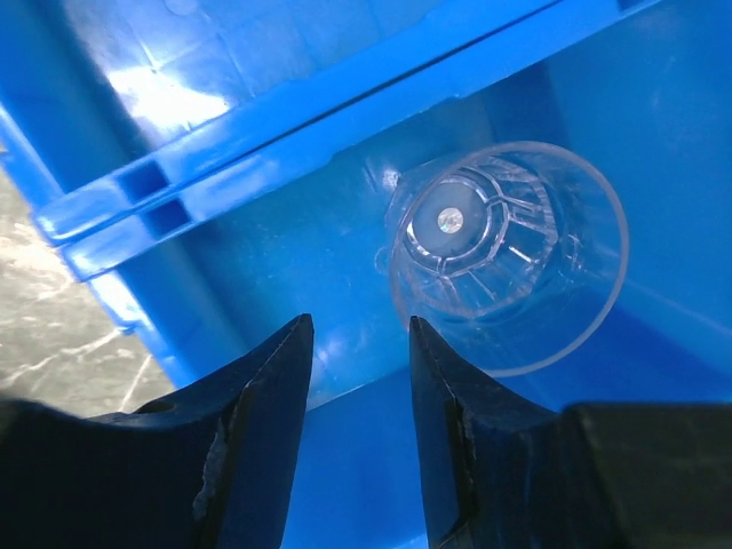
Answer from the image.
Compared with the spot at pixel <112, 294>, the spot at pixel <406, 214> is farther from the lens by 3.6 centimetres.
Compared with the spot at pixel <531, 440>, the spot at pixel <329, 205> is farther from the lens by 19.0 centimetres.
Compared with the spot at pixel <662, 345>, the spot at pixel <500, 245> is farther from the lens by 4.6 centimetres.
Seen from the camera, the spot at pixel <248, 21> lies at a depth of 20.4 centimetres.
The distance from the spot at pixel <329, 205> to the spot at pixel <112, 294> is 10.6 centimetres.
